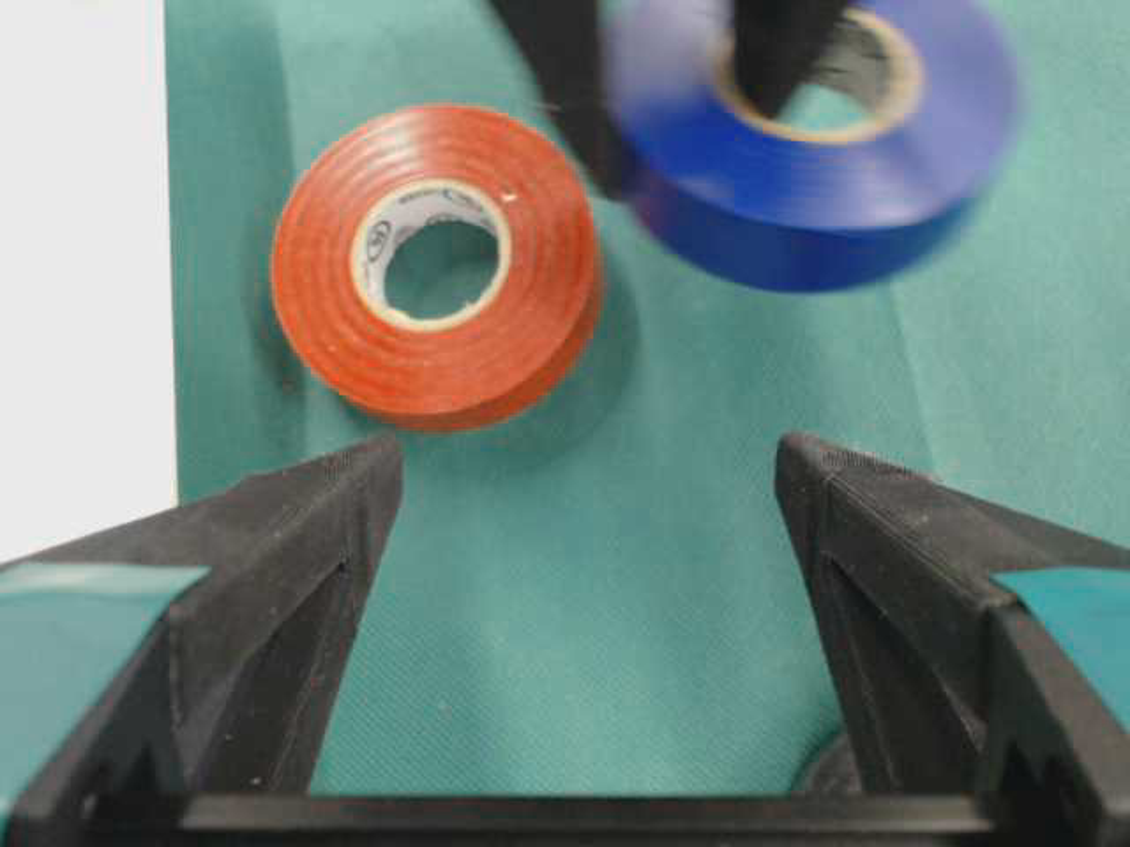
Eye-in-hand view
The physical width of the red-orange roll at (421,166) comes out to 7.4cm.
